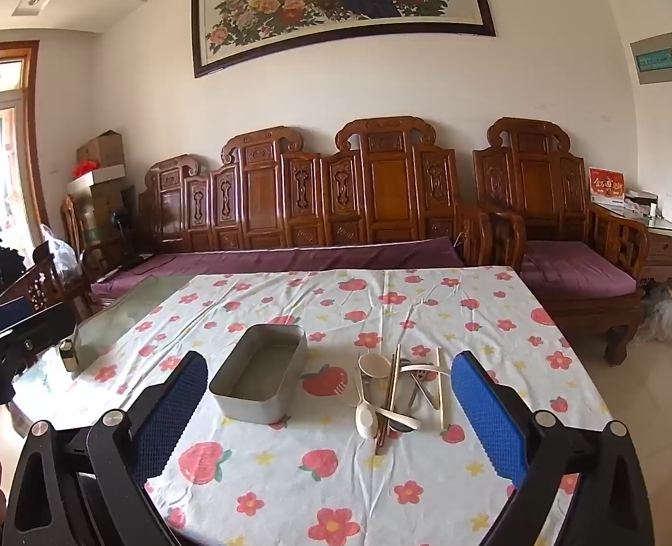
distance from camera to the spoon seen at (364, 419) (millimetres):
394
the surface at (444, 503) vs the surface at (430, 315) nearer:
surface at (444, 503)
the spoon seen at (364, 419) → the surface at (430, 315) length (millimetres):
330
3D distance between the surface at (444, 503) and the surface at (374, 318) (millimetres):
447
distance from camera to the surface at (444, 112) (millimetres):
1335
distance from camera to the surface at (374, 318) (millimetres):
672
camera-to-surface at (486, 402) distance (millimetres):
85
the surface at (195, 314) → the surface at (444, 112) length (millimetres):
1461
